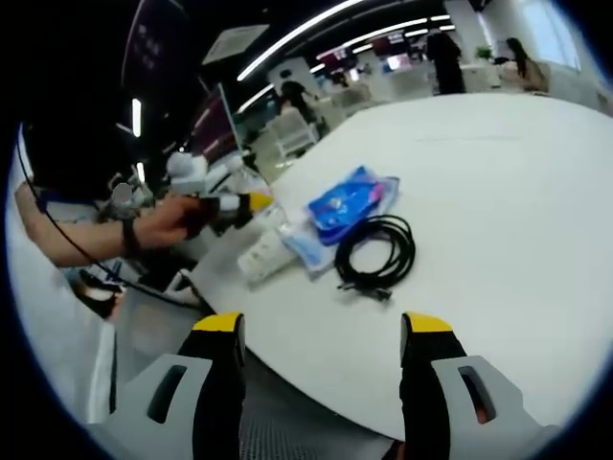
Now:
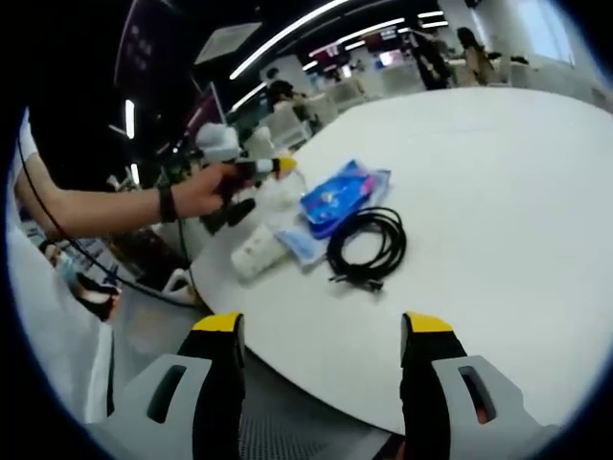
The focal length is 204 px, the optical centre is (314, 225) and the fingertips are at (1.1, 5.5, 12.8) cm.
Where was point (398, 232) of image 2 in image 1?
[407, 241]
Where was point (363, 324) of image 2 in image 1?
[370, 332]
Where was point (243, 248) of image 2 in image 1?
[250, 253]
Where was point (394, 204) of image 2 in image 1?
[403, 212]
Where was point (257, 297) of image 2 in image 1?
[263, 301]
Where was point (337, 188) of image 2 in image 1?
[346, 194]
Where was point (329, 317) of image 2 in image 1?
[336, 324]
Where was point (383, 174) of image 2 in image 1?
[392, 181]
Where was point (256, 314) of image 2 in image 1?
[260, 318]
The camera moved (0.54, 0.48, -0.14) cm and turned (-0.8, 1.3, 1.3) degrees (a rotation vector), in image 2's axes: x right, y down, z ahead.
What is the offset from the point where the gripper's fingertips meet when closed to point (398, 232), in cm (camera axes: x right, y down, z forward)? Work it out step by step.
In image 1: (407, 241)
Lens distortion: small
Corrected for the turn = (407, 241) rotated by (0.8, -1.3, -1.3) degrees = (402, 236)
Parallax in x = 402 − 398 = 4 px, too small to triangulate
Depth ≈ 23.1 cm
Right of the camera ≈ 10.1 cm
Down from the camera ≈ 0.8 cm
From the fingertips = (right, down, depth) − fingertips = (10.1, 0.8, 23.1) − (1.1, 5.5, 12.8) = (9.0, -4.7, 10.3) cm
Between the fingers? no
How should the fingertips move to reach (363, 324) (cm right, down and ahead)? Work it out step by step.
In image 1: (370, 332)
Lens distortion: too large to triangulate
Depth ≈ 18.4 cm
Right of the camera ≈ 5.0 cm
Down from the camera ≈ 10.0 cm
From the fingertips = (right, down, depth) − fingertips = (5.0, 10.0, 18.4) − (1.1, 5.5, 12.8) = (3.9, 4.5, 5.6) cm
Between the fingers? no
